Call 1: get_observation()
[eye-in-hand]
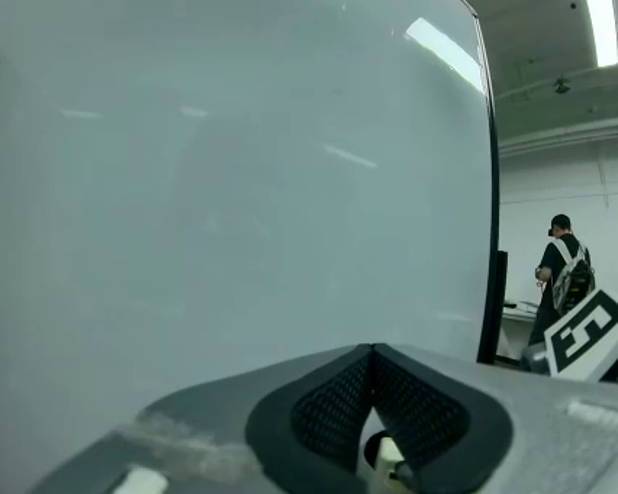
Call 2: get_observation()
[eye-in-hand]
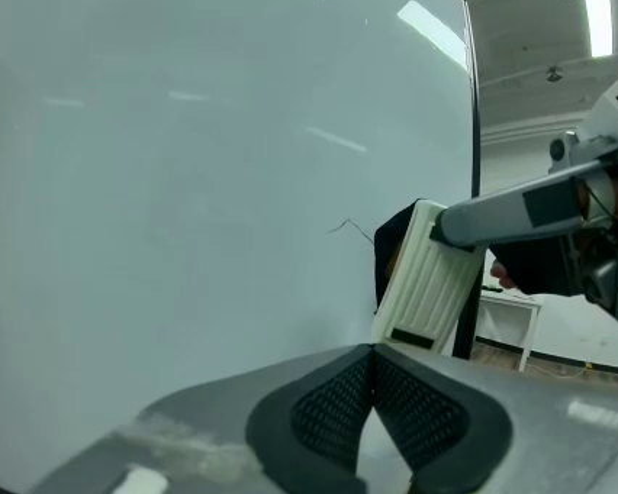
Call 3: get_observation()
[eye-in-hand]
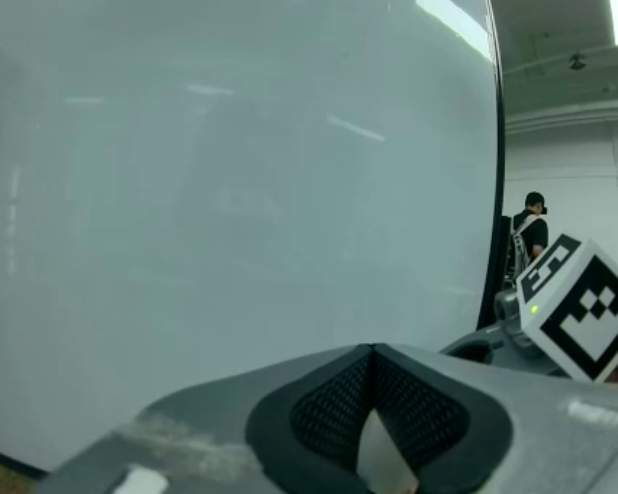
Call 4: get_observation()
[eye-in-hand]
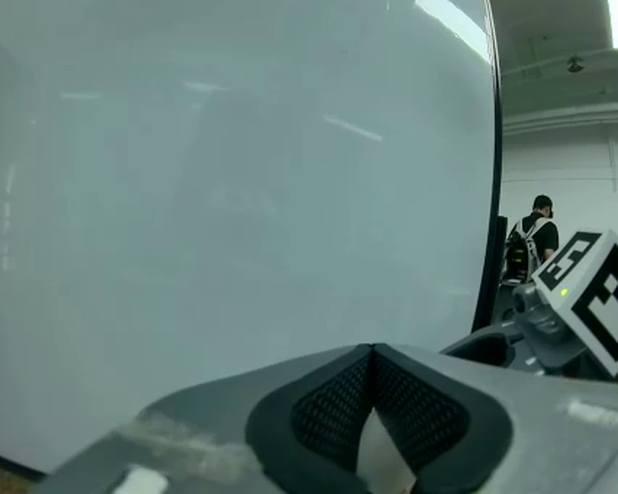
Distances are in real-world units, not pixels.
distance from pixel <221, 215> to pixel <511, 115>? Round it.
about 363 centimetres

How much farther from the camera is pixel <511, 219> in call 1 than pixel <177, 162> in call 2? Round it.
185 centimetres

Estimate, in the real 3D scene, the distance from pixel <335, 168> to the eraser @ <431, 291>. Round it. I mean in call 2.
about 12 centimetres

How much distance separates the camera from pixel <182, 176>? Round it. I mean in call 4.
about 13 centimetres

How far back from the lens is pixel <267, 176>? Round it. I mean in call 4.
about 15 centimetres

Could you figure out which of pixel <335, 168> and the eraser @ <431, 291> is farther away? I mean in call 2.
pixel <335, 168>

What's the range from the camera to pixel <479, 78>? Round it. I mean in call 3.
about 19 centimetres

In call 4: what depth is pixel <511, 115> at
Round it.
about 182 centimetres

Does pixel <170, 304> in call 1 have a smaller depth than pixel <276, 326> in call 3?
yes

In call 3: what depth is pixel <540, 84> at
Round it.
about 122 centimetres

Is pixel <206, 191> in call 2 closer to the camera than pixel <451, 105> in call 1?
yes

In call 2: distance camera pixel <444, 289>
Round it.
about 12 centimetres

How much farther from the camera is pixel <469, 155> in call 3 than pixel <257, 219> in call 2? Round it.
5 centimetres

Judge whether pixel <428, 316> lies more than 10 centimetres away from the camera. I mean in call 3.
yes

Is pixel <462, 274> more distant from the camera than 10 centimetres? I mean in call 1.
yes

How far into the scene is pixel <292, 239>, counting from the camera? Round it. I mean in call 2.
about 16 centimetres

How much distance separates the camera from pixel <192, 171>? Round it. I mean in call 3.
about 13 centimetres

